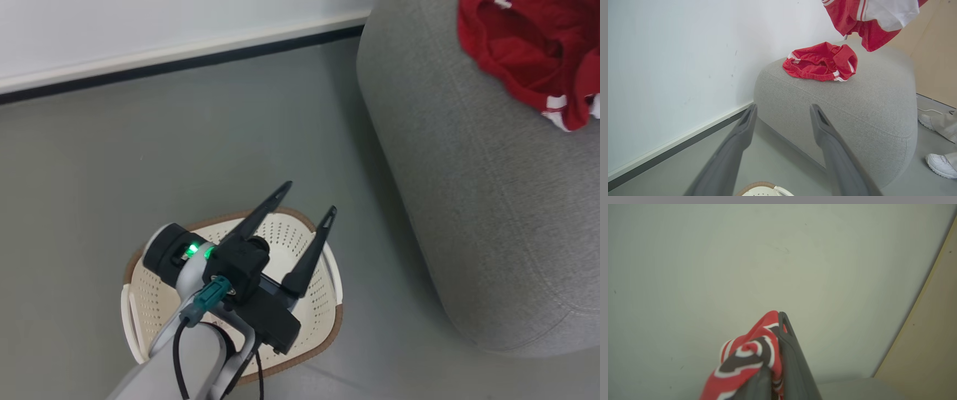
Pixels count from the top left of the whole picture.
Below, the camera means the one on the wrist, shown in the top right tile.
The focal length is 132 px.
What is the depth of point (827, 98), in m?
0.388
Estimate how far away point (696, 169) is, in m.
0.489
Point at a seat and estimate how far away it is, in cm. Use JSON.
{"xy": [853, 108], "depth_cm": 35.9}
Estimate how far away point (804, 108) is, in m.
0.413
